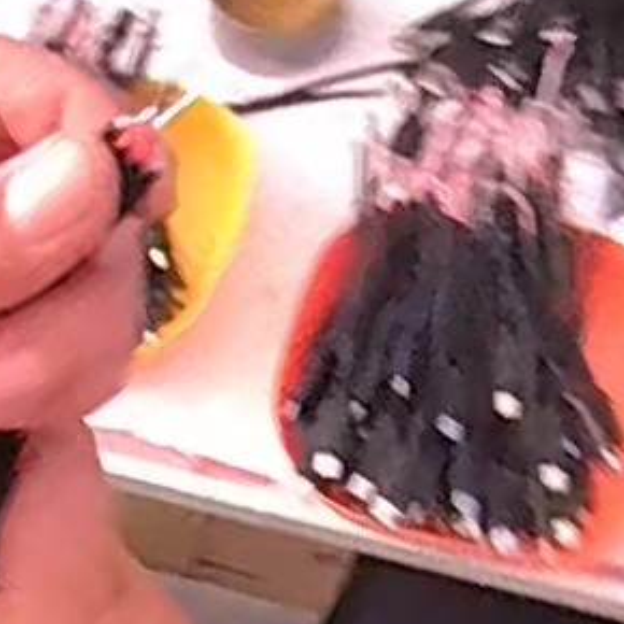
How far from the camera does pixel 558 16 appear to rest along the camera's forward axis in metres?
0.53

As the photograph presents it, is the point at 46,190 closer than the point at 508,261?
Yes

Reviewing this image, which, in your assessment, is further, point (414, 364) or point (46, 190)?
point (414, 364)

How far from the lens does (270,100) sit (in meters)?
0.53

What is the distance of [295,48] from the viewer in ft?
1.77

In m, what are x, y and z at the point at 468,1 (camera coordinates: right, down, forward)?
(0.073, -0.146, 0.564)

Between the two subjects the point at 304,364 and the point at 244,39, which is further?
the point at 244,39

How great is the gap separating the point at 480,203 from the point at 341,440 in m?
0.11

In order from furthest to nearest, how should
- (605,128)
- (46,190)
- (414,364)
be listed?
(605,128)
(414,364)
(46,190)

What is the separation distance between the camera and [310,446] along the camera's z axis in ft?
1.29

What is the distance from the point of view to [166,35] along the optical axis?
0.53 metres

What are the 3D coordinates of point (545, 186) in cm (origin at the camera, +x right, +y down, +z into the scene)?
(8.8, -4.8, 45.7)

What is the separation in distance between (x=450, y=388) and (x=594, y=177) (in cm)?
11.9

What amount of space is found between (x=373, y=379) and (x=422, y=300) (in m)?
0.04

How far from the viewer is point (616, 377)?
436mm

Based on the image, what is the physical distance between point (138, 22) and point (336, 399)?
19.7 cm

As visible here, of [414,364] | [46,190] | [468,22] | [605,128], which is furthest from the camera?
[468,22]

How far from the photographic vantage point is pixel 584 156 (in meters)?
0.48

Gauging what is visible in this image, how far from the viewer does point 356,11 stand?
0.55 m

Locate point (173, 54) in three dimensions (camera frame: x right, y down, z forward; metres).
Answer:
(-0.061, -0.113, 0.528)

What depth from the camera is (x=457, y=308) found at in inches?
16.85

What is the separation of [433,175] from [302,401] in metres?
0.11

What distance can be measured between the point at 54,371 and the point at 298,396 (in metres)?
0.21
